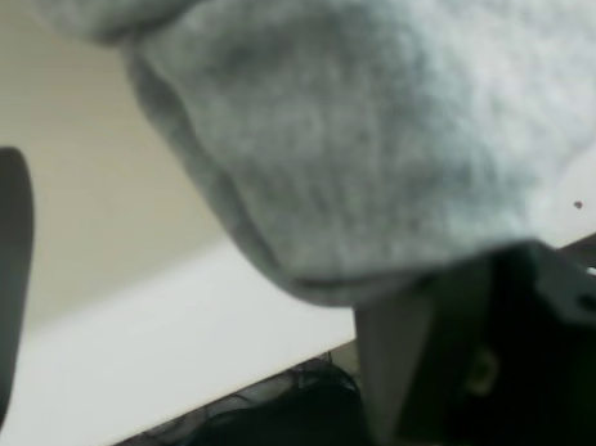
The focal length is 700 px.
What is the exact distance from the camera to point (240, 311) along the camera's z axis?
204 mm

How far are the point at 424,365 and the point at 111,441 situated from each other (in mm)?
142

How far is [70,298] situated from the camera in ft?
0.638

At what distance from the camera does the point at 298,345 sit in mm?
207

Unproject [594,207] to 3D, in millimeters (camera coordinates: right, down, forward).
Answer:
(92, -5, 235)

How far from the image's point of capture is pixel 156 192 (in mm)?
196

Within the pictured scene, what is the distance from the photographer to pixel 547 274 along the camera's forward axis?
8.5 centimetres

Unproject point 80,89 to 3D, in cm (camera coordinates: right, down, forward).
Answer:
(-6.1, -3.7, 19.1)

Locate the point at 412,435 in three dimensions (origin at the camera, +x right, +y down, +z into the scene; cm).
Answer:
(1.4, 2.8, 9.3)

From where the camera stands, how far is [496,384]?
3.46 inches

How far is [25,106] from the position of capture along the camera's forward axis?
18.9cm

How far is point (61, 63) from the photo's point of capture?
0.190 metres

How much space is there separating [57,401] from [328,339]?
0.082 meters

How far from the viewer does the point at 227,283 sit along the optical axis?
20.3 cm
